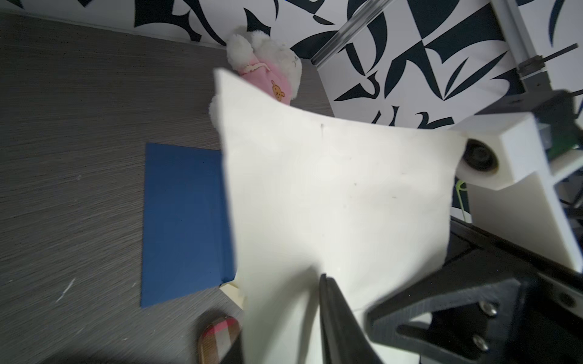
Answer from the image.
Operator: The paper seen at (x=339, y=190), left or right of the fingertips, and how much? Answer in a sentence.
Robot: Measured sideways from the fingers, the position of the paper seen at (x=339, y=190) is 1.9 centimeters right.
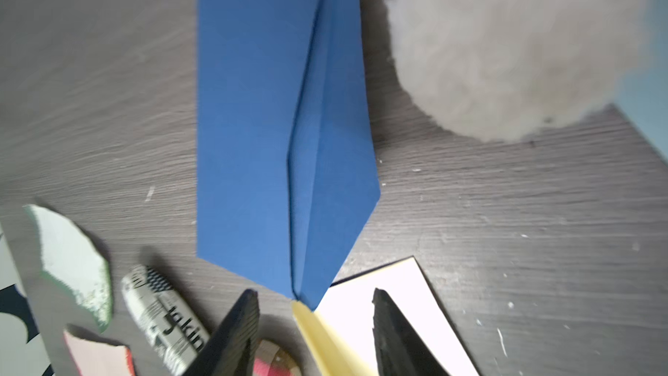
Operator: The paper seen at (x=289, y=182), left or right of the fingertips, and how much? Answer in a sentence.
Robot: Measured sideways from the fingers, the position of the paper seen at (x=289, y=182) is 2.4 centimeters left.
